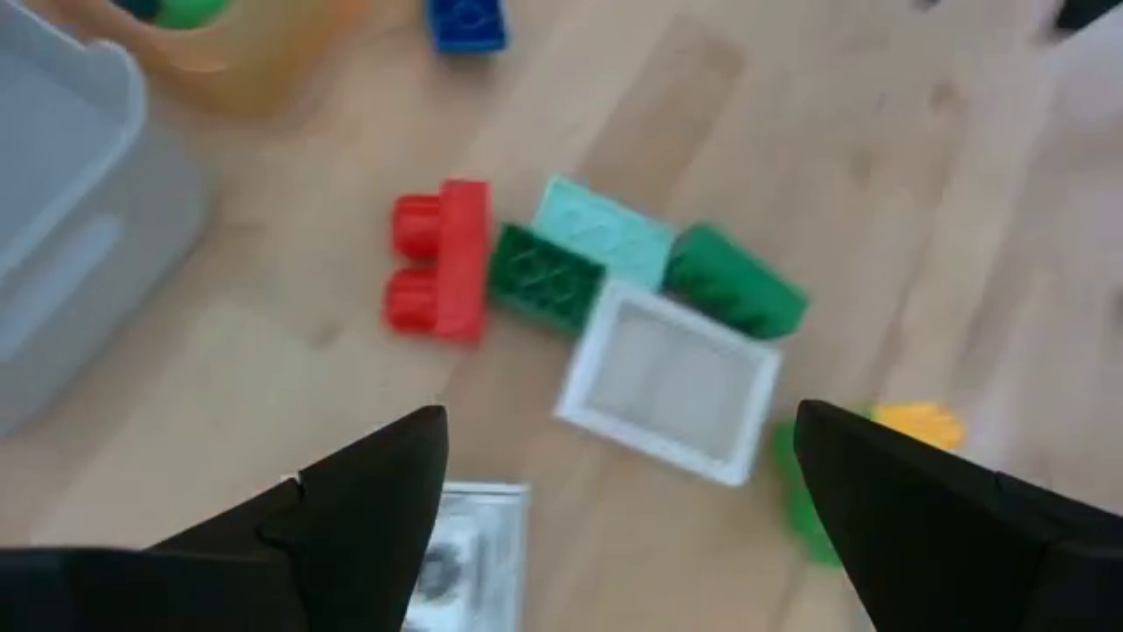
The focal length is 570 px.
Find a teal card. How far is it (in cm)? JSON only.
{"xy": [602, 229], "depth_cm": 25.8}
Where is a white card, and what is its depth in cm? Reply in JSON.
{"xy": [669, 381], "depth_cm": 24.8}
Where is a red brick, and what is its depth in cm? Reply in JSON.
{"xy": [439, 260], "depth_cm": 21.8}
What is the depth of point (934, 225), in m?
0.324
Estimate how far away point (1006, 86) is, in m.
0.357
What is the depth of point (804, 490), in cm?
26.4
